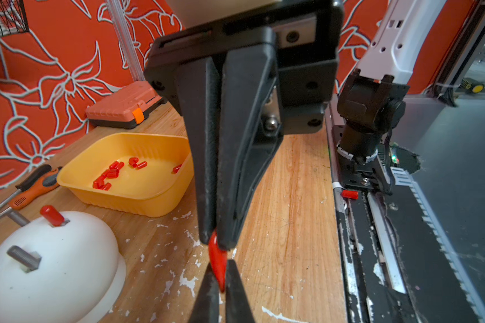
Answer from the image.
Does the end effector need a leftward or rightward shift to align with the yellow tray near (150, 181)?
Left.
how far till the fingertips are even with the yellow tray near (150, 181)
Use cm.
28.1 cm.
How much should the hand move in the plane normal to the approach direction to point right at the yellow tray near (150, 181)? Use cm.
Left by 14.9 cm and down by 12.7 cm.
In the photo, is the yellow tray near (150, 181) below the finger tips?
No.
